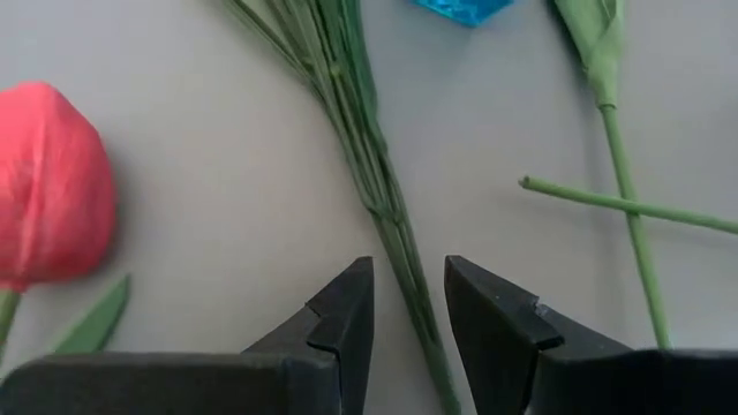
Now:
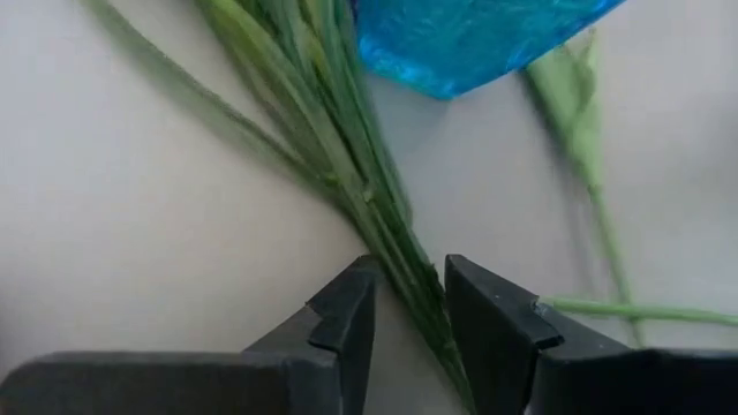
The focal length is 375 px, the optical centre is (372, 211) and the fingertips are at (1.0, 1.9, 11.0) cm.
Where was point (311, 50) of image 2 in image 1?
out of view
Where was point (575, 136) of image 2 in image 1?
[595, 56]
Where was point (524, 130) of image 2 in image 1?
[545, 52]
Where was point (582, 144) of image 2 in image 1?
[601, 63]
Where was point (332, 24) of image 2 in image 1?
out of view
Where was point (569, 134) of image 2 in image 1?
[588, 53]
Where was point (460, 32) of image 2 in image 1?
out of view
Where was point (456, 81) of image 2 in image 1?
[479, 6]
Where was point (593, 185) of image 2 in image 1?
[606, 103]
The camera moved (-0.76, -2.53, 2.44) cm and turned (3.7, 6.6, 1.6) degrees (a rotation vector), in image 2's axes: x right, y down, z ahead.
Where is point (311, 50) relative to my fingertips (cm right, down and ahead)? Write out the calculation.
Match in image 1: out of view, so can't triangulate
Depth ≈ 11.6 cm
Right of the camera = (x − centre x) × depth / focal length = (311 − 372) × 11.6 / 375 = -1.9 cm
Down from the camera = (y − centre y) × depth / focal length = (50 − 211) × 11.6 / 375 = -5.0 cm
From the fingertips = (right, down, depth) − fingertips = (-1.9, -5.0, 11.6) − (1.0, 1.9, 11.0) = (-2.9, -6.9, 0.6) cm
Between the fingers? no
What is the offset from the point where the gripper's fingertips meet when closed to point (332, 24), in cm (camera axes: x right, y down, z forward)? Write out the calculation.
Match in image 1: out of view, so can't triangulate
Depth ≈ 11.9 cm
Right of the camera = (x − centre x) × depth / focal length = (332 − 372) × 11.9 / 375 = -1.3 cm
Down from the camera = (y − centre y) × depth / focal length = (24 − 211) × 11.9 / 375 = -5.9 cm
From the fingertips = (right, down, depth) − fingertips = (-1.3, -5.9, 11.9) − (1.0, 1.9, 11.0) = (-2.3, -7.8, 0.9) cm
Between the fingers? no
